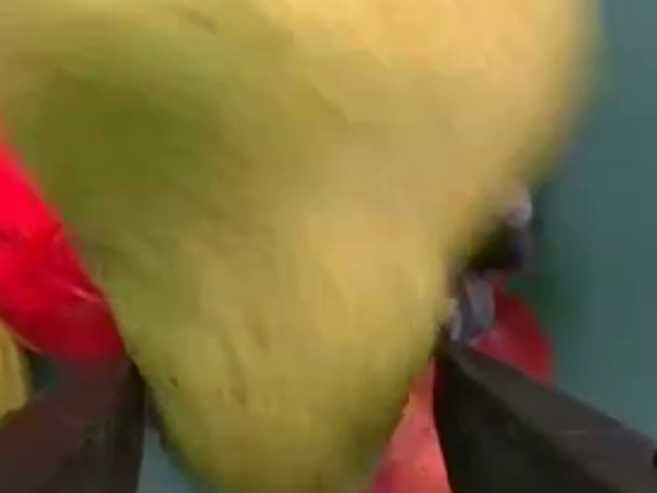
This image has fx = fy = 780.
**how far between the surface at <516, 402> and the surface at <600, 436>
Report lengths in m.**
0.011 m

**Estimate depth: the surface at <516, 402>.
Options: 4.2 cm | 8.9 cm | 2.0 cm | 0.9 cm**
8.9 cm

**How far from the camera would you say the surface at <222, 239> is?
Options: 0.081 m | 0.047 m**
0.081 m

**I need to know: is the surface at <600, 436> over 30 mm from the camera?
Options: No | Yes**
Yes

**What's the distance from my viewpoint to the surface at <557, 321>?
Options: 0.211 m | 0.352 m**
0.211 m

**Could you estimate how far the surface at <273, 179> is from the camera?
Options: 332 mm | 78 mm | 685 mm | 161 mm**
78 mm

